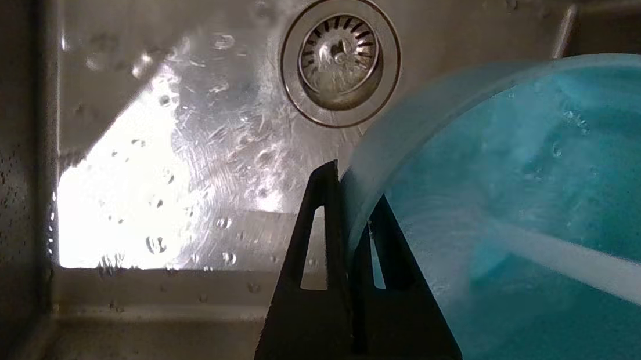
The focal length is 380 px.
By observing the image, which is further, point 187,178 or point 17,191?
point 187,178

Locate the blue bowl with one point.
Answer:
(510, 222)

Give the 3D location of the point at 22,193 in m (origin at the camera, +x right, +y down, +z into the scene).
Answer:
(-0.224, 0.010, 0.270)

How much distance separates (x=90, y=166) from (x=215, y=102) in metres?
0.12

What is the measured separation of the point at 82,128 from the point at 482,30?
383mm

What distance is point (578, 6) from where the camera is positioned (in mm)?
394

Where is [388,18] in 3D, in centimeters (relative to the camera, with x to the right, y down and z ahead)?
(6.2, -14.9, 35.6)

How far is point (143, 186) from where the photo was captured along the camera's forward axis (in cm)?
33.0

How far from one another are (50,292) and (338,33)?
0.35m

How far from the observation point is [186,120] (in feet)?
1.07

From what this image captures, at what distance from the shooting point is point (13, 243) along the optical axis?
10.35 inches

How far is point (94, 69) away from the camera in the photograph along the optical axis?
0.29 metres

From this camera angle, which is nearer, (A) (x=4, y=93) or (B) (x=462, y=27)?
(A) (x=4, y=93)

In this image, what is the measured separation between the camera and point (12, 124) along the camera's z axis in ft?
0.80

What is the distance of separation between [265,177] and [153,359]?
7.66 inches

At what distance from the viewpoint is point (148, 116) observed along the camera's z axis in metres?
0.32

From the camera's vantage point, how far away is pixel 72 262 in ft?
1.07

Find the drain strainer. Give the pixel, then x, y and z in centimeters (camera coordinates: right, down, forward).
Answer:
[340, 60], at (1.8, -11.2, 35.5)
